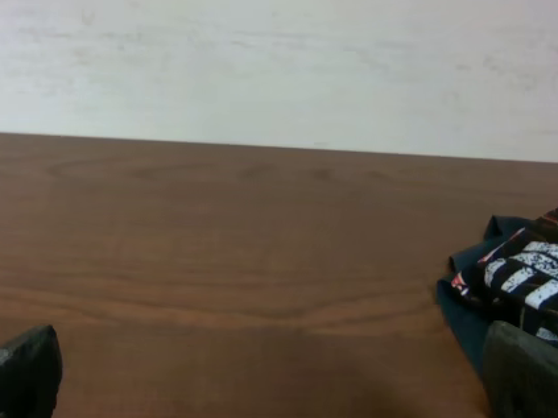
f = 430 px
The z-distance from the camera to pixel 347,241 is 0.439 meters.
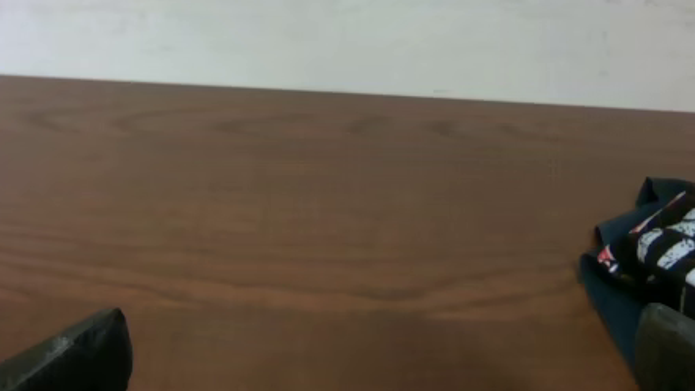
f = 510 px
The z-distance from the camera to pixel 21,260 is 0.368 meters.
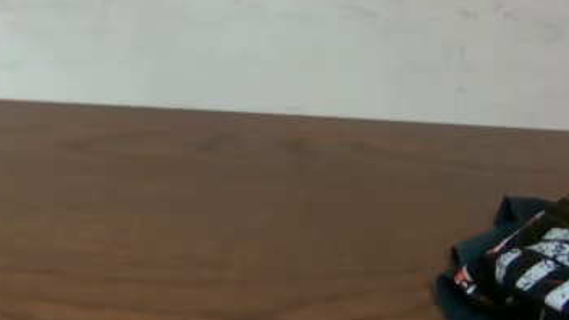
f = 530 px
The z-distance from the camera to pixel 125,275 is 0.359 meters.
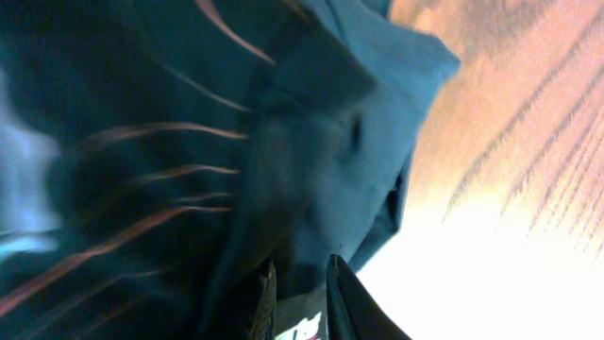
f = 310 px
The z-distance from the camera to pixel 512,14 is 0.159 meters.
